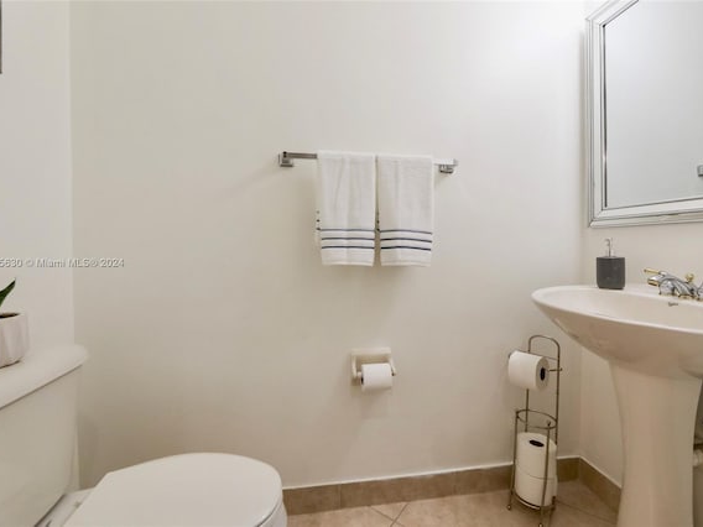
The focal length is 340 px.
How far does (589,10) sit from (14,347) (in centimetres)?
214

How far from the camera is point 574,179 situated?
1.36 meters

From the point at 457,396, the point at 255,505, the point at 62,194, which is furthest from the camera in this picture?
the point at 457,396

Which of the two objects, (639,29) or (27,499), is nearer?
(27,499)

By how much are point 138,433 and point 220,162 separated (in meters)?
0.96

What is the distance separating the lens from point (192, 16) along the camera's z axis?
114 cm

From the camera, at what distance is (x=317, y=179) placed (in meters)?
1.13

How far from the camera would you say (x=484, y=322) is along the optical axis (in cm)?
131

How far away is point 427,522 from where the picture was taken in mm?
1185

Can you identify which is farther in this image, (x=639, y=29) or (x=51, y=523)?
(x=639, y=29)

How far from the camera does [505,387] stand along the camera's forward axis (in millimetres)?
1331

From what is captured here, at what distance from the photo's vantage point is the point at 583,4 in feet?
4.41

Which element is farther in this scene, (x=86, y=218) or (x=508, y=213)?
(x=508, y=213)

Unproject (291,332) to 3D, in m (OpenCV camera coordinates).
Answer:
(-0.21, 0.25, 1.22)

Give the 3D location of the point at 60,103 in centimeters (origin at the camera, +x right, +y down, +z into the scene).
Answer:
(-90, -50, 107)

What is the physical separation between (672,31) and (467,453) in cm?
164

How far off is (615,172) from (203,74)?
5.04 feet

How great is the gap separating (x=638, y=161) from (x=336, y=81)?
3.67ft

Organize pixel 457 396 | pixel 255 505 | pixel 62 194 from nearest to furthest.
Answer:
pixel 255 505, pixel 62 194, pixel 457 396

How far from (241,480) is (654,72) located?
1.76m

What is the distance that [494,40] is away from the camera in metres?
1.29

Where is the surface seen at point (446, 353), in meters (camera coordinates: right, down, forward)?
(0.37, 0.35, 1.30)

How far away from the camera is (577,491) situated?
1.31 metres
